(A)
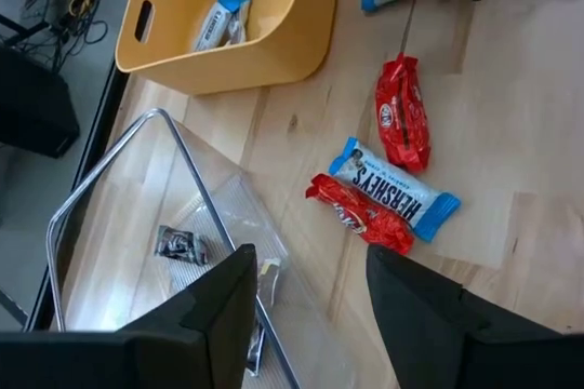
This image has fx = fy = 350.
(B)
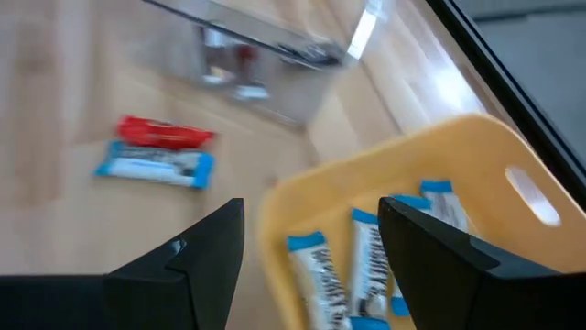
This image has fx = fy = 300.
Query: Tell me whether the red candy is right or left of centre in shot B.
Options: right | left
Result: left
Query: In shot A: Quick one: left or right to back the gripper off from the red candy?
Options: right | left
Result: left
